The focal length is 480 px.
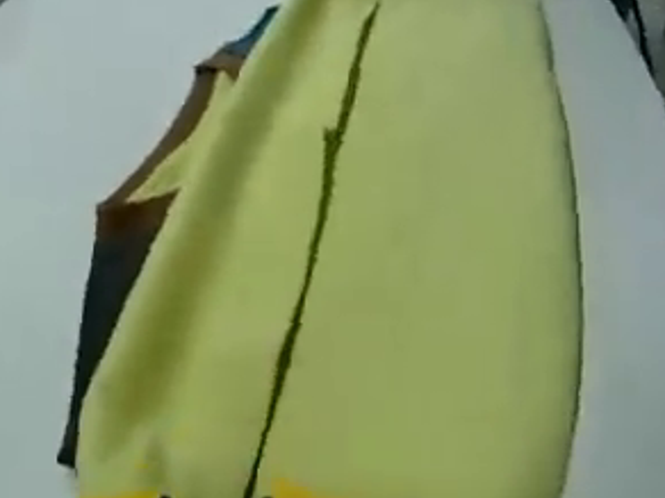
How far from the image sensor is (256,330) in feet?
0.52

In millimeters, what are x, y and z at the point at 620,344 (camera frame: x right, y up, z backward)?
(93, -27, -131)

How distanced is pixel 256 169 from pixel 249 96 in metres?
0.04

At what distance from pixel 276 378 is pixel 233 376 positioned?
0.01 meters

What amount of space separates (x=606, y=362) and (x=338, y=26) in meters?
0.22

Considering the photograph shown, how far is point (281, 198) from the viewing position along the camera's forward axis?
7.54 inches

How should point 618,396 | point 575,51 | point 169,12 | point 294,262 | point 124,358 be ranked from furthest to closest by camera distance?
point 169,12 > point 575,51 > point 294,262 > point 124,358 > point 618,396

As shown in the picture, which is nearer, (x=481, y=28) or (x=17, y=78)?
(x=481, y=28)

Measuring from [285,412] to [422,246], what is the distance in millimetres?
71

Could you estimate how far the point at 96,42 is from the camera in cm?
40.0

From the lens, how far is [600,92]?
19.3cm

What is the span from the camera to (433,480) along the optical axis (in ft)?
0.38

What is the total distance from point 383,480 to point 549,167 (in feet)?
0.41

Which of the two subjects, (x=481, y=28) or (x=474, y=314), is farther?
(x=481, y=28)

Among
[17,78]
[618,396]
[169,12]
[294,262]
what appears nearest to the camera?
[618,396]

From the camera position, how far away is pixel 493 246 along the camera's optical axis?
157 millimetres

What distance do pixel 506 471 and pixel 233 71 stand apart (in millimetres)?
246

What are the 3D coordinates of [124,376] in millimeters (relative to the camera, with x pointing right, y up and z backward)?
(-70, -44, -150)

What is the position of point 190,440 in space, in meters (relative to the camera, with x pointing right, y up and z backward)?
(-0.043, -0.060, -0.139)

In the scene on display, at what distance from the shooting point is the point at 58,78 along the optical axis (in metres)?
0.37

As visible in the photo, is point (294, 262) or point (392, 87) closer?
point (294, 262)

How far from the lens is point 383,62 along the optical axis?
0.23 metres

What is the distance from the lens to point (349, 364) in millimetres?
146
